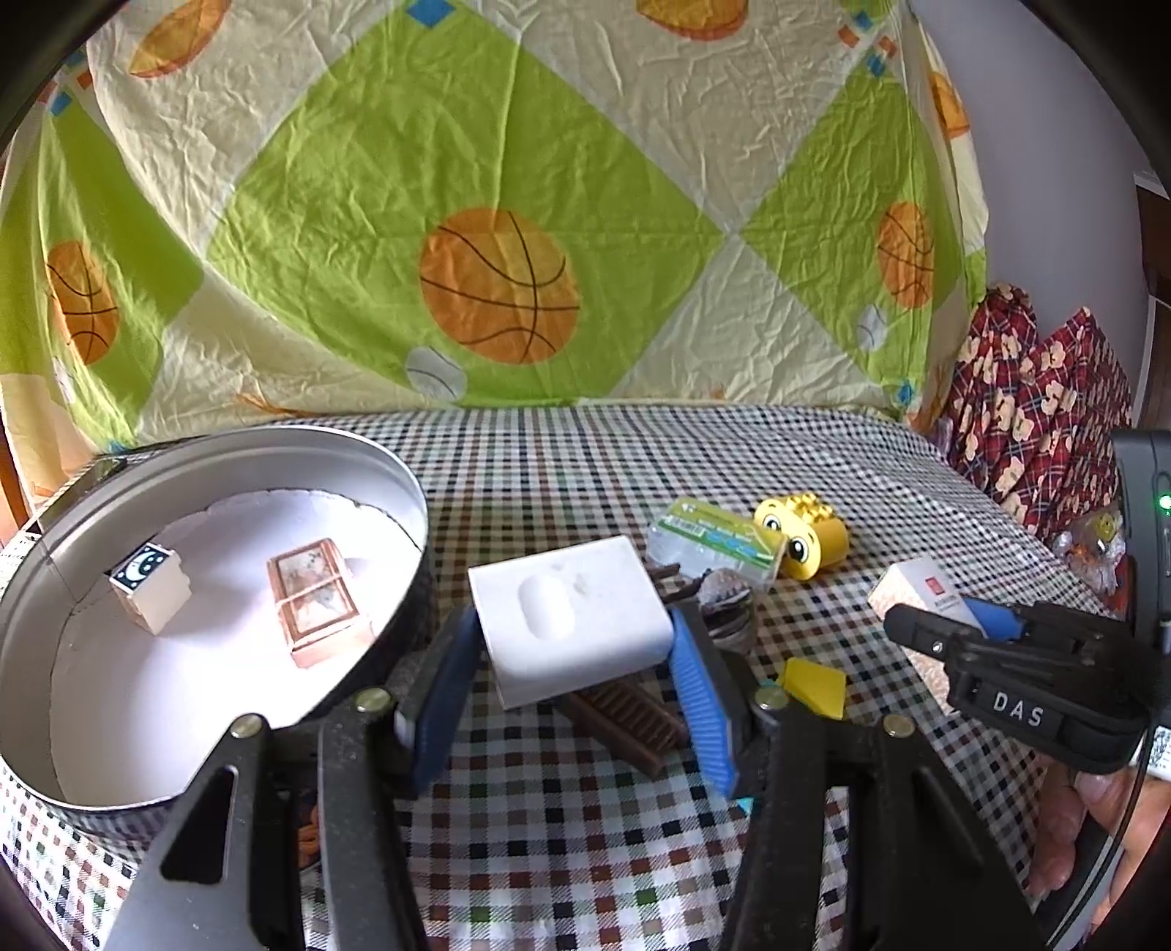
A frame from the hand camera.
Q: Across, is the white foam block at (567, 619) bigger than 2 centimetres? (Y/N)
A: Y
